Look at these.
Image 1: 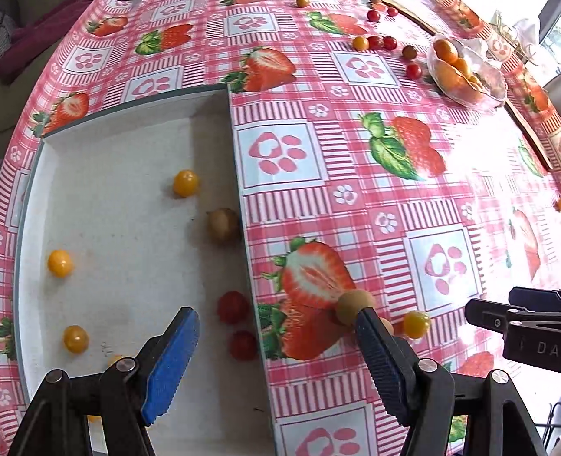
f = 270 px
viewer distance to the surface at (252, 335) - 6.3 in
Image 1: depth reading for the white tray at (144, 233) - 7.5 in
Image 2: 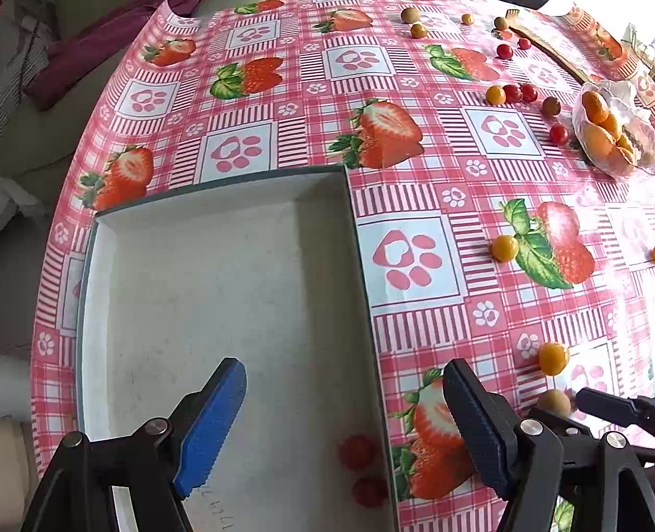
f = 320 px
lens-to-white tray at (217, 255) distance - 8.8 in
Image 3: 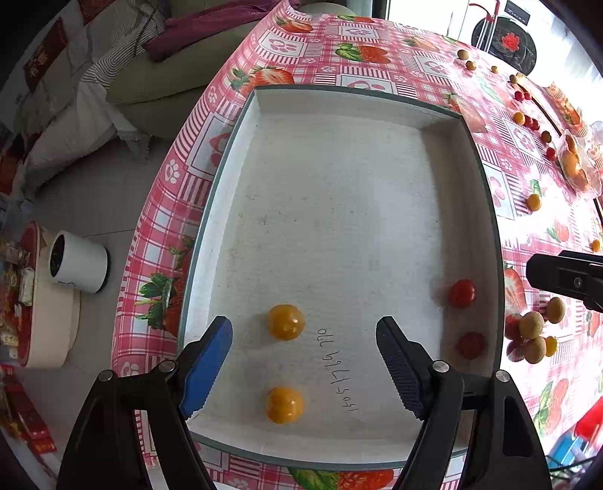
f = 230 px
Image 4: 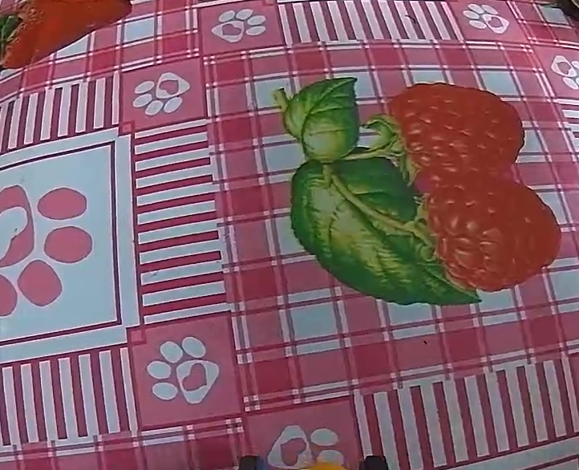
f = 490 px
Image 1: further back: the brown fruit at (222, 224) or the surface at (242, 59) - the surface at (242, 59)
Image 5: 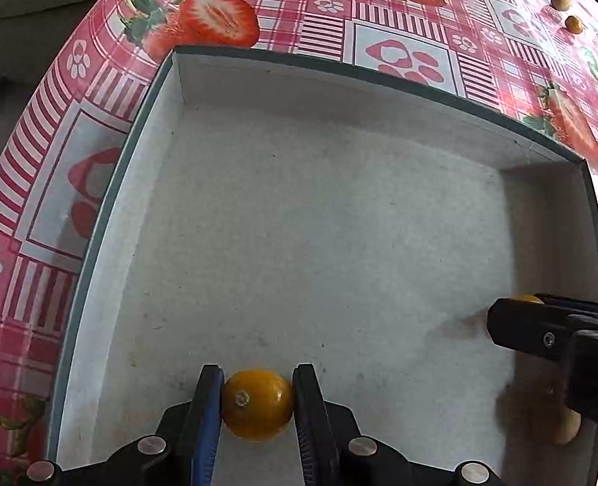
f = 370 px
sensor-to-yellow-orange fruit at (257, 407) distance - 3.8 in
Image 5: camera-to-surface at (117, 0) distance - 5.3 in
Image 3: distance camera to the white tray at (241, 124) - 6.6 in
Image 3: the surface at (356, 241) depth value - 6.4 in
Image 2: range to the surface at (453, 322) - 7.7 in
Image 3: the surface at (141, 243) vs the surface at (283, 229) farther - the surface at (283, 229)
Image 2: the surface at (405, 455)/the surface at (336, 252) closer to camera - the surface at (405, 455)
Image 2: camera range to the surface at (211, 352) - 7.8 in
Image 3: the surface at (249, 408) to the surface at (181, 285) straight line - 4.0 in
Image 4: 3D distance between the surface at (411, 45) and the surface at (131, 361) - 5.6 in
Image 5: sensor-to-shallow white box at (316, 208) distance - 5.9 in
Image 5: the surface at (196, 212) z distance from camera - 5.7 in
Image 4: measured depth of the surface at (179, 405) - 4.9 in
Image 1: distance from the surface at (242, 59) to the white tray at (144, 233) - 8.8 in
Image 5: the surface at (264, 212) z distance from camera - 5.8 in
